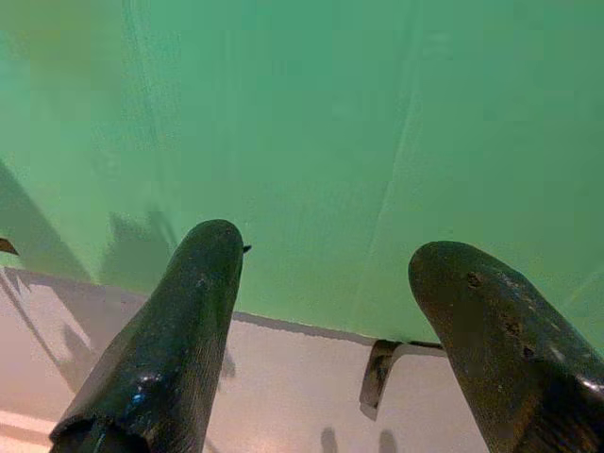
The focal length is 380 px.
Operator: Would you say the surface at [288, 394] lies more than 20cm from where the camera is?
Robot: Yes.
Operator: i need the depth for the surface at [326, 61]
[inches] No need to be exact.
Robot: About 6in.
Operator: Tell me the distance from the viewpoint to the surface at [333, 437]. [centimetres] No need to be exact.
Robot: About 42cm.
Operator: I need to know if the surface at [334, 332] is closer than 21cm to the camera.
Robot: No.
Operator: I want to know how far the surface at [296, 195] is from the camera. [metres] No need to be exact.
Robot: About 0.20m.
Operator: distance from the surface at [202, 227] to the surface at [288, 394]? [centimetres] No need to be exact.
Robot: About 32cm.
